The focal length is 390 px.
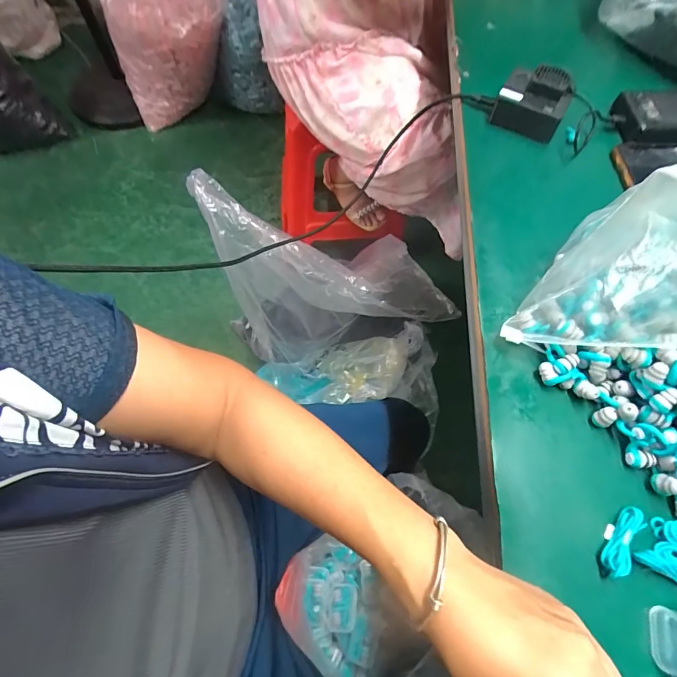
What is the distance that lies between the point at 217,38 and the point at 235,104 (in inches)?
12.12

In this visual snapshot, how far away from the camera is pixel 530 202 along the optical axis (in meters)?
0.42

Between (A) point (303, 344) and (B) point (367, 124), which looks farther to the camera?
(A) point (303, 344)

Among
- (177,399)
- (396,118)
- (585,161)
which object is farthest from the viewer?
(396,118)

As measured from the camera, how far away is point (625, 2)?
1.661ft

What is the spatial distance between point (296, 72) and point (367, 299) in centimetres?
43.4

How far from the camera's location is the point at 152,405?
0.792ft

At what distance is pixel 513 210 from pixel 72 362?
409 mm

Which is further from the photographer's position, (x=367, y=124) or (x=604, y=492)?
(x=367, y=124)

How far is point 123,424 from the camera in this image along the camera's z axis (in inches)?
9.24

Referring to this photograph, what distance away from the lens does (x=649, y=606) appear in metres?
0.27

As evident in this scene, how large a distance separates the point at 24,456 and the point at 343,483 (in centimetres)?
17.3

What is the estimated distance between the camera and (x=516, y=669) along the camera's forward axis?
0.19 m

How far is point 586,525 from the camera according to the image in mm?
289

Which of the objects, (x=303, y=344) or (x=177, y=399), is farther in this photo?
(x=303, y=344)

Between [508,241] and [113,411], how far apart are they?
0.37 meters

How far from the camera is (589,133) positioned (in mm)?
455

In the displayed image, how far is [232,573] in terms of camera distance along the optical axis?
13.13 inches

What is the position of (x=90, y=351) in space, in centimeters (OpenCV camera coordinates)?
(-13.3, 0.7, 21.0)

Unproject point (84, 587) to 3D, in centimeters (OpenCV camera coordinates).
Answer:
(-13.5, 13.3, 20.9)

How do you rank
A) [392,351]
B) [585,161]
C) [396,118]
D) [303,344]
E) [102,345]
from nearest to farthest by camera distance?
1. [102,345]
2. [585,161]
3. [392,351]
4. [396,118]
5. [303,344]

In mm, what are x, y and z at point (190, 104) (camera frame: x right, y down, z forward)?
(-575, -913, 1532)

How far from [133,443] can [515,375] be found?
0.987ft
